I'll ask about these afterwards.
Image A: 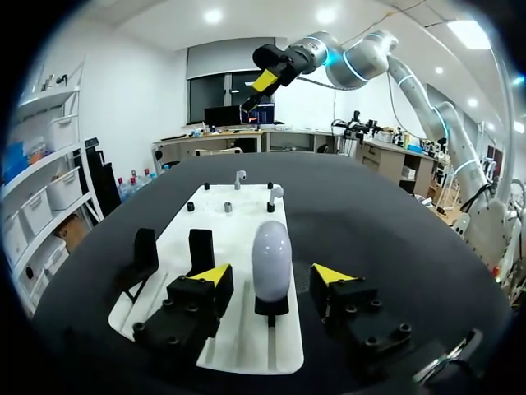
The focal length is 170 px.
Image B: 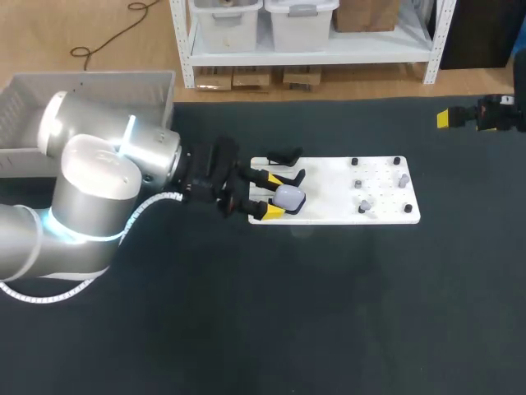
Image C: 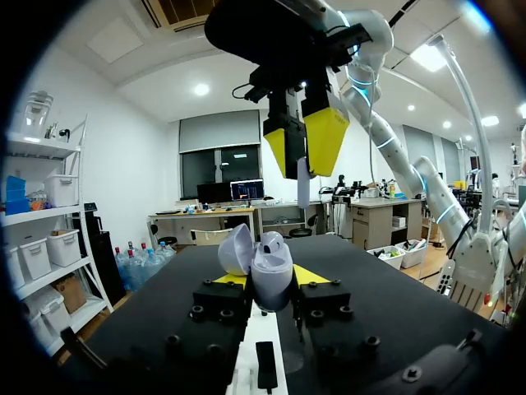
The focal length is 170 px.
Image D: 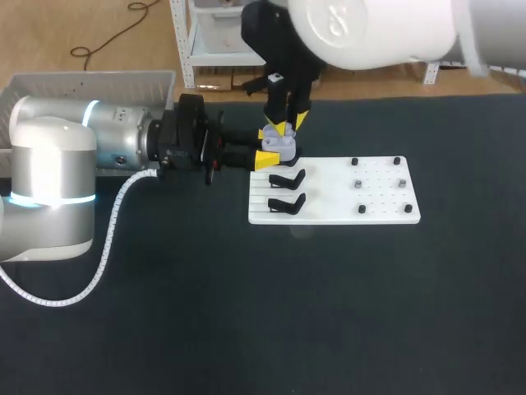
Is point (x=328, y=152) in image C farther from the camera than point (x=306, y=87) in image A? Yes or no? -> No.
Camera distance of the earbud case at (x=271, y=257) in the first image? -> About 0.089 m.
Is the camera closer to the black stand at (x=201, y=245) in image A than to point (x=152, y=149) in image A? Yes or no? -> Yes.
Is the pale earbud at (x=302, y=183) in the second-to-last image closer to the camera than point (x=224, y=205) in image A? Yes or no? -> Yes.
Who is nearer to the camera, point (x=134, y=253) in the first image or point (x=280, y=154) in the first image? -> Point (x=134, y=253) in the first image.
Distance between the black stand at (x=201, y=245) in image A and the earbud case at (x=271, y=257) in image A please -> About 0.072 m.
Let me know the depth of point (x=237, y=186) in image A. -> About 0.313 m.
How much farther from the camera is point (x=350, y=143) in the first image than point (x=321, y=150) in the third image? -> 2.136 m.
